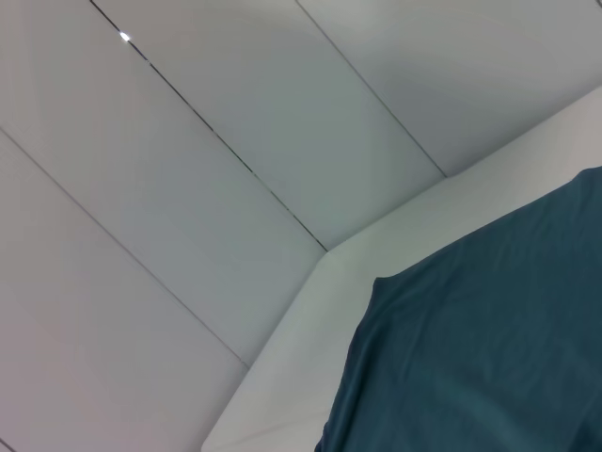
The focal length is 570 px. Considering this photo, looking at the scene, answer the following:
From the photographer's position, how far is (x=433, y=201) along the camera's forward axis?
112.2 cm

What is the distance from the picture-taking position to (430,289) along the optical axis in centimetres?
81.4

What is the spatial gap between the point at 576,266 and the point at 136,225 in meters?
0.868

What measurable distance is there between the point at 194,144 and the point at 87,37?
32.6 centimetres

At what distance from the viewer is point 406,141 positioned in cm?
117.4

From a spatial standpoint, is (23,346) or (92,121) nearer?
(23,346)

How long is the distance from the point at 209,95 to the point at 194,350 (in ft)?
1.941

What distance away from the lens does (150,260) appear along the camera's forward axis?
1177 mm

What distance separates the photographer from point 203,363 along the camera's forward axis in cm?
116.3

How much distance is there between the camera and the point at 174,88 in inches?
54.32

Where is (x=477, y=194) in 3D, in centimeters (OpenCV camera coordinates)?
(29.0, -5.6, 97.1)

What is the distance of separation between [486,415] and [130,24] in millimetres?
1181

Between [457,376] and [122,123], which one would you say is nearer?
[457,376]

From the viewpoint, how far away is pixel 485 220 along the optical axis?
0.858m

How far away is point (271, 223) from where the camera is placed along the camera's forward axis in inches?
55.46

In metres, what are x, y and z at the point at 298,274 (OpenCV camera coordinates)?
(-0.020, 0.116, 1.401)

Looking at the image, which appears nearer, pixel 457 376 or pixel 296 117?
pixel 457 376

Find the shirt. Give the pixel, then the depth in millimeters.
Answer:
[480,349], 607 millimeters

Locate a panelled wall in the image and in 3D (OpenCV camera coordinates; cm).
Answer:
(189, 188), at (-26.8, -8.8, 130.1)
